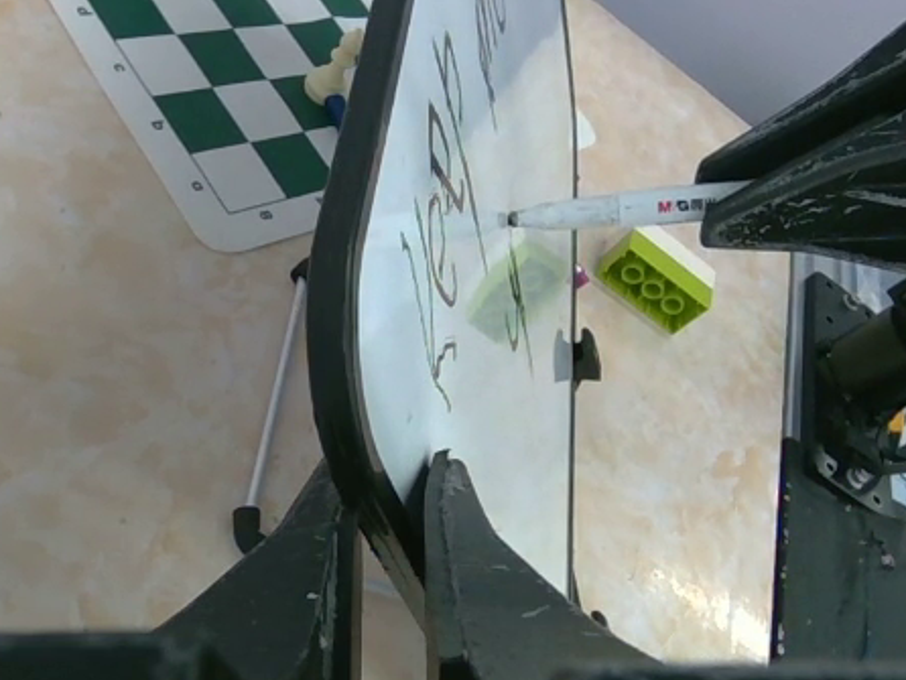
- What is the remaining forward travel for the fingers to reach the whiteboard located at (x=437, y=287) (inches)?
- 1.2 inches
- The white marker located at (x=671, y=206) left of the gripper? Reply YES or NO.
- NO
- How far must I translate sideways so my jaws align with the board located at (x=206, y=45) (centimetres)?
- Left 9.9 centimetres
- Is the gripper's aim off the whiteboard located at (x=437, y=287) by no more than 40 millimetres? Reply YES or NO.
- YES
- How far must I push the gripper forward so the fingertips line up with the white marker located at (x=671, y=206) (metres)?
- 0.107 metres
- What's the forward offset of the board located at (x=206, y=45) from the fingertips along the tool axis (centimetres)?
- 35.1 centimetres
